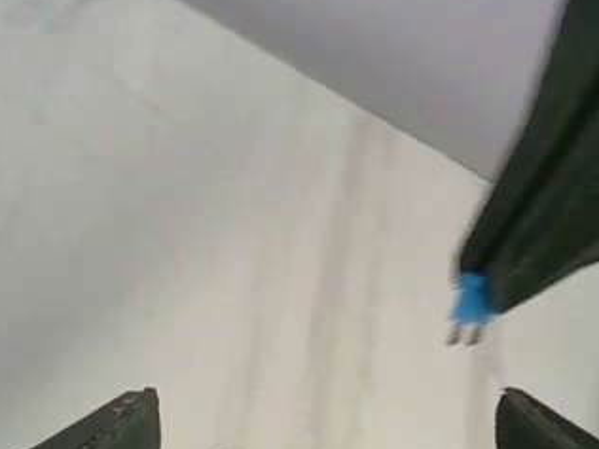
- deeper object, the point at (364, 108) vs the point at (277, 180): point at (364, 108)
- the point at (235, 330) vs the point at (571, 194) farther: point at (235, 330)
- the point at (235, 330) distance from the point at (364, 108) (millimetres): 329
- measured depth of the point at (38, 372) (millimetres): 476
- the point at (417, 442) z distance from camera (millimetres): 502
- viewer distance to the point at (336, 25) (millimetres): 827
